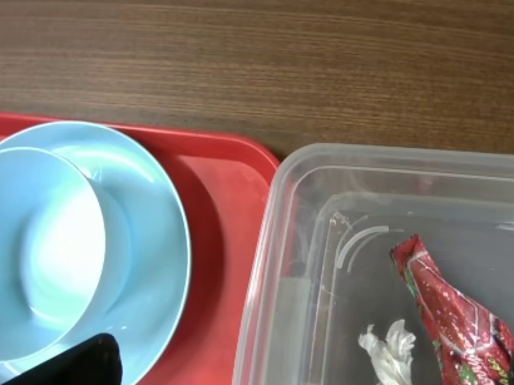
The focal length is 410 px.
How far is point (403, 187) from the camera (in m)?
0.176
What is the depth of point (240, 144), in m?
0.251
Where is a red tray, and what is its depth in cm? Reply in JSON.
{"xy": [220, 167], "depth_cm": 26.6}
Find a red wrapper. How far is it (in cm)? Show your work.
Position in the image: (470, 334)
Endpoints: (434, 346), (500, 321)
Size in the image = sqrt((500 - 434)^2 + (346 - 321)^2) = 71 px
Real size: about 3.8 cm
Distance from the camera = focal length * real size / size in the image = 410 * 3.8 / 71 = 21.9 cm
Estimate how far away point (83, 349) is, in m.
0.082
